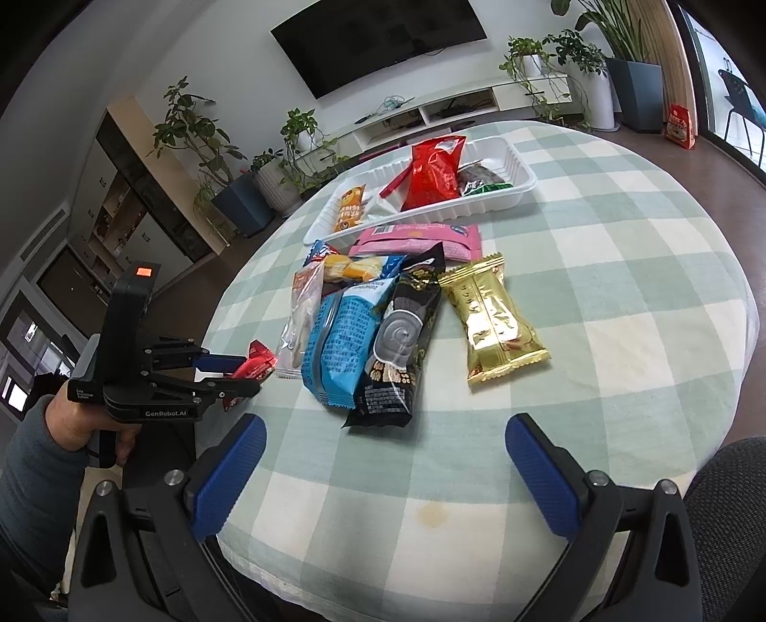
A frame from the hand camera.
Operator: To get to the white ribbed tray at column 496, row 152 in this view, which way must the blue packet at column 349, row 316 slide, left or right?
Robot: right
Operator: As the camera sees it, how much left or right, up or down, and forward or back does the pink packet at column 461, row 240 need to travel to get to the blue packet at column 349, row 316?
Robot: 8.9 centimeters to the left; 6.8 centimeters down; 4.4 centimeters back
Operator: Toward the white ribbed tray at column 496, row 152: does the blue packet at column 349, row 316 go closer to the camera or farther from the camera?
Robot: farther
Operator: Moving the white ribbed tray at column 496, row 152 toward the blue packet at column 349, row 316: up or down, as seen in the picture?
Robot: down
